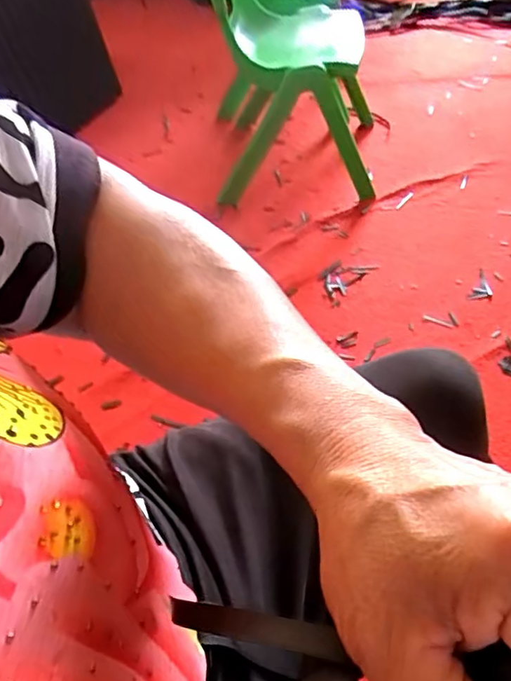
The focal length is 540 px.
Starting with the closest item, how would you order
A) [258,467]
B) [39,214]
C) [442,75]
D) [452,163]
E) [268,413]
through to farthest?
[268,413]
[39,214]
[258,467]
[452,163]
[442,75]

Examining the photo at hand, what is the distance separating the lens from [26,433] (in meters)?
0.195

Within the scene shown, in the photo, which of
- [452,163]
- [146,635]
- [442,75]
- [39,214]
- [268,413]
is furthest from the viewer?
[442,75]

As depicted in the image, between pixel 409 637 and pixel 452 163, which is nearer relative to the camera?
pixel 409 637

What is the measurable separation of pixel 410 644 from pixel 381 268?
1.202 m

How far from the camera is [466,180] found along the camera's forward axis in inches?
54.05

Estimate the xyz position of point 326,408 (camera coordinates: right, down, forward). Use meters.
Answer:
(0.023, 0.022, 0.168)

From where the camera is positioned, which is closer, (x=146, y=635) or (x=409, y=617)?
(x=409, y=617)

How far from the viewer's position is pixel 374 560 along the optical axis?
0.120m

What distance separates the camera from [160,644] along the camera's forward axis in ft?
0.672

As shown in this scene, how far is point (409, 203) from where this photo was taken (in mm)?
1373

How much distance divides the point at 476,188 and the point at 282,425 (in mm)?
1370

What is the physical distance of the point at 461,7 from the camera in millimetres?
1982

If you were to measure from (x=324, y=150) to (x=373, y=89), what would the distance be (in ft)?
1.452

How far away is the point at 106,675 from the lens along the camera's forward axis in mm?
178

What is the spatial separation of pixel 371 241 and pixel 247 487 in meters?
1.056

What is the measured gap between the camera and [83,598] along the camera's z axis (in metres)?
0.181

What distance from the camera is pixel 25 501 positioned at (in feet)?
0.586

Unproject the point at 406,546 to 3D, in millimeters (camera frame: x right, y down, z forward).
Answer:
(35, 47, 114)

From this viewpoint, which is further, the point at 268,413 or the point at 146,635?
the point at 146,635

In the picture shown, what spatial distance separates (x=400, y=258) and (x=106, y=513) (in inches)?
46.06

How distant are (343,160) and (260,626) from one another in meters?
1.404

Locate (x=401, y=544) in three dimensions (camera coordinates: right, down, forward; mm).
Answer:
(34, 47, 116)
